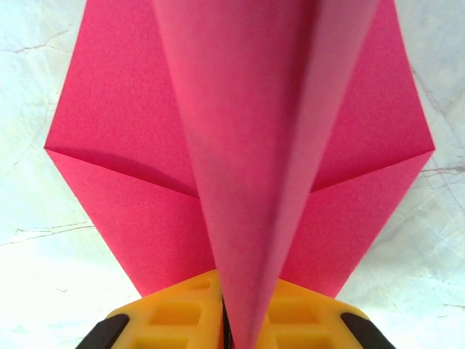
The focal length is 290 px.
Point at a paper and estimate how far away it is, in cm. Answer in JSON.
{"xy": [117, 147], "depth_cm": 7.7}
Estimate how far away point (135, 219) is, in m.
0.085
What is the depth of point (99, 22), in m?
0.069
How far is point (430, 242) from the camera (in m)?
0.081
